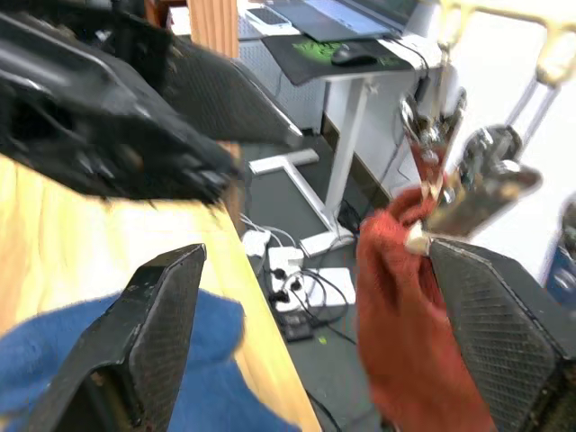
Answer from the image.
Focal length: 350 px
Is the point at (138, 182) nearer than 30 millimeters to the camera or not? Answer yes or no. no
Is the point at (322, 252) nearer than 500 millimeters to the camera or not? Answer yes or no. no
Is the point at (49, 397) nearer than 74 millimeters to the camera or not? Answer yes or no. yes
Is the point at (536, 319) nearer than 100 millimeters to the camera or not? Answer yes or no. yes
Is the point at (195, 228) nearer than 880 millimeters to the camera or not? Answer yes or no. yes
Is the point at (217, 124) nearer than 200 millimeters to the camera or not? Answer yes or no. yes
